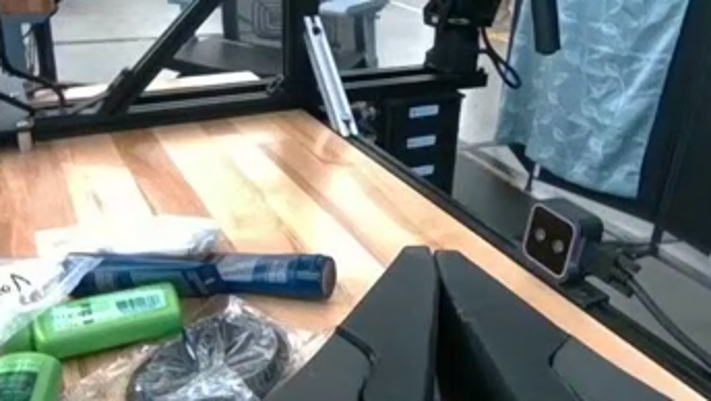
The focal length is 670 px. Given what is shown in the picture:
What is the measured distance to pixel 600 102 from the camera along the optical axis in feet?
8.696

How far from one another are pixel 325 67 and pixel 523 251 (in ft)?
1.217

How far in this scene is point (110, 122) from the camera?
72.5 centimetres

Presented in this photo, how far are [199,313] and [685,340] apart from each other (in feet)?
1.002

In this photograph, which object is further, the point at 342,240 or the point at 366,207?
the point at 366,207

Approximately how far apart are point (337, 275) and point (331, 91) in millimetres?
335

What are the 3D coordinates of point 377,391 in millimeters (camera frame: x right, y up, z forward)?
(2, -17, 62)

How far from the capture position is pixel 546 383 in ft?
0.207

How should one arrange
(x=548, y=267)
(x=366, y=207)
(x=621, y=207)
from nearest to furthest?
1. (x=548, y=267)
2. (x=366, y=207)
3. (x=621, y=207)

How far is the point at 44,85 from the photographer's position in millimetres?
770

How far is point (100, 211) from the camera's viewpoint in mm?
557

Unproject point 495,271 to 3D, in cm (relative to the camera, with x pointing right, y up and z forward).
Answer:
(10.2, -5.2, 48.9)

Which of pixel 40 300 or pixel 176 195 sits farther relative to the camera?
pixel 176 195

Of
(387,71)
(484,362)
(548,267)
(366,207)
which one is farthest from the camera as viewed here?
(387,71)

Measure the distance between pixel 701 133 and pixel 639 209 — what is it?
1.340 ft

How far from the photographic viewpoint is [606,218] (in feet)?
9.047

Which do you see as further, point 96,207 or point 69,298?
point 96,207

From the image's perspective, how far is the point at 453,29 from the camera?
91.6 centimetres

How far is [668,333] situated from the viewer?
42.5 cm

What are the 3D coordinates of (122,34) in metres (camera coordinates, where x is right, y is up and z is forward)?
(-1.238, 0.889, 3.555)

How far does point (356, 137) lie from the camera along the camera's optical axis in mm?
726

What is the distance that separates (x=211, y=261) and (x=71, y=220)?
0.169 meters

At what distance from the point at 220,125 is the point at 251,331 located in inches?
15.77
